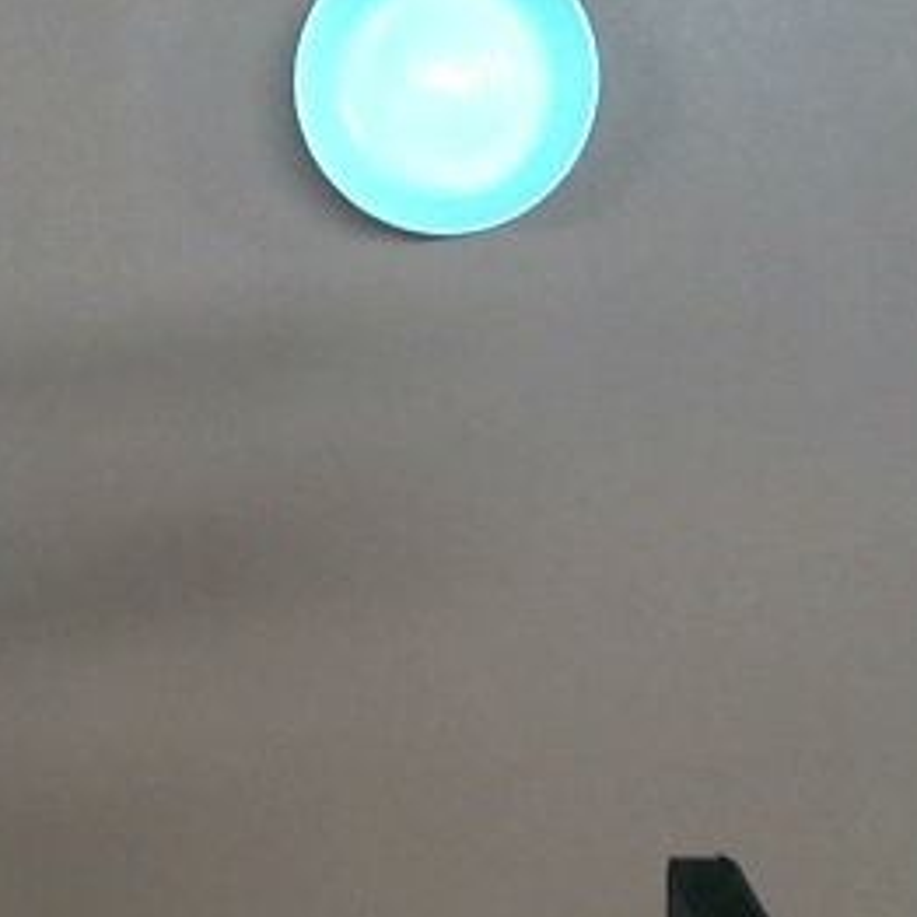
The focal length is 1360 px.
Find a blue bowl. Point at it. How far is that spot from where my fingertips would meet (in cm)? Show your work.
Where the fingertips would meet: at (269, 883), depth ~ 16.4 cm
Blue bowl: at (446, 54), depth ~ 57.1 cm
Forward = object depth - fingertip depth = 57.1 - 16.4 = 40.7 cm
Right of the fingertips ~ 4.8 cm
Down from the fingertips ~ -20.1 cm
Straight-line distance = sqrt(forward**2 + right**2 + down**2) = sqrt(40.7**2 + 4.8**2 + (-20.1)**2) = 45.6 cm
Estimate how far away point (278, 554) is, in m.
0.614
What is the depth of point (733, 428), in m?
0.594
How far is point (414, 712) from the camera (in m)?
0.624
